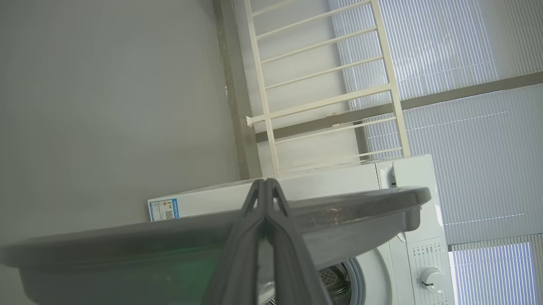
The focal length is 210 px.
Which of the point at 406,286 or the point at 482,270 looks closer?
the point at 406,286

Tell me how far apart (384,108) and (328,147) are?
0.350 metres

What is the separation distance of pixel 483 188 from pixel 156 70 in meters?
1.566

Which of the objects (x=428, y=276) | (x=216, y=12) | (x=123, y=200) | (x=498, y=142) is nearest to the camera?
(x=428, y=276)

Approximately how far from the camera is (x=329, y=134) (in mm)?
1171

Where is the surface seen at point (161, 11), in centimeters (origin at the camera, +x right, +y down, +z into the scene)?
(-46.6, -58.9, 86.5)

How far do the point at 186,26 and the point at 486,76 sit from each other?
1465 mm

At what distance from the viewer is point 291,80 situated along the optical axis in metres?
1.241

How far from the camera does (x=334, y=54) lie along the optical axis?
3.803 feet

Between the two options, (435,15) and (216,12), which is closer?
(435,15)

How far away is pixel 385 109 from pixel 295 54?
60.6 centimetres

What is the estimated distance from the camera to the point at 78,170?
48.7 cm

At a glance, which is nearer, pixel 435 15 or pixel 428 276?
pixel 428 276

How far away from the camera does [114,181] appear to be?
1.860 ft

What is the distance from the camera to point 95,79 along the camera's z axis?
0.565 meters

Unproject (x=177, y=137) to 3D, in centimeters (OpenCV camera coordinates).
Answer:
(-37.1, -4.0, 83.0)

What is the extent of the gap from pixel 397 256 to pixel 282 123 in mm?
932

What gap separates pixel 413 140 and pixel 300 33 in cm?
88.0

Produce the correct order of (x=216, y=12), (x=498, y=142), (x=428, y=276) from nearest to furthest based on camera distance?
(x=428, y=276) < (x=498, y=142) < (x=216, y=12)

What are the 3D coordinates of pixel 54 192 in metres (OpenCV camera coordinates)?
(-0.476, 0.101, 0.434)

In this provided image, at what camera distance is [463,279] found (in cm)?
101.2

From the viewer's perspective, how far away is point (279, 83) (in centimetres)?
126.8

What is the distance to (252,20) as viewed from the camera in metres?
1.320
